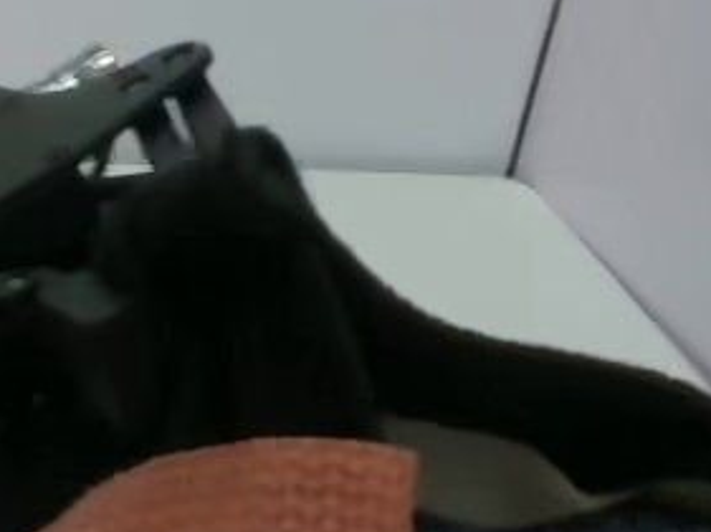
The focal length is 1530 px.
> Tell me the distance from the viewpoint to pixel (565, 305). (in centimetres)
82.1 centimetres.
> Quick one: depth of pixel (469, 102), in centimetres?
92.9 centimetres.
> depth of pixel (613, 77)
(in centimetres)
86.2 centimetres.
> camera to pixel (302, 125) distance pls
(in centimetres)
90.1 centimetres.
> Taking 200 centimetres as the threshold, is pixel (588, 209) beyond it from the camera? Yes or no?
No.
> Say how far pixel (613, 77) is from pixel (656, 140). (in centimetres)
5.4 centimetres.
